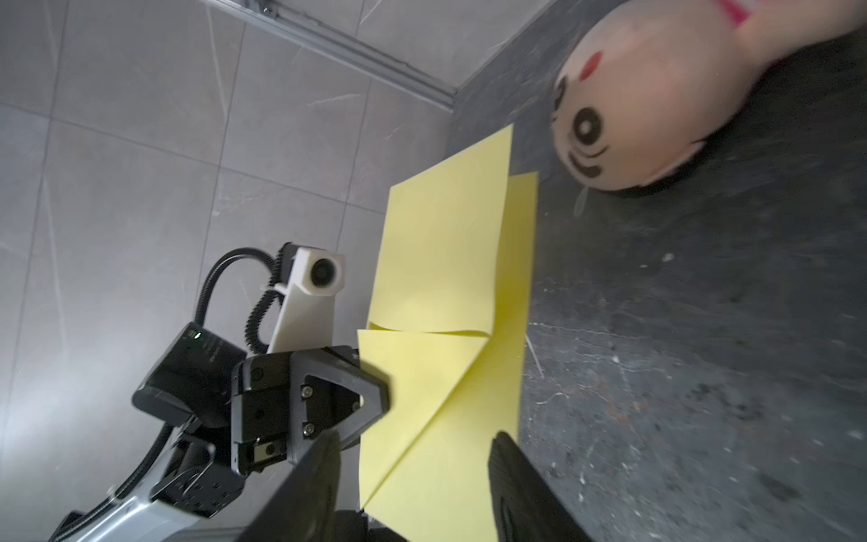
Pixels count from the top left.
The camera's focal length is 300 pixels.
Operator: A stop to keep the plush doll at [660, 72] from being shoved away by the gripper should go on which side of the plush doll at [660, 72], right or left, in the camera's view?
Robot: right
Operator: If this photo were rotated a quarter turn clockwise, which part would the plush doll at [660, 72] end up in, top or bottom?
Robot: bottom
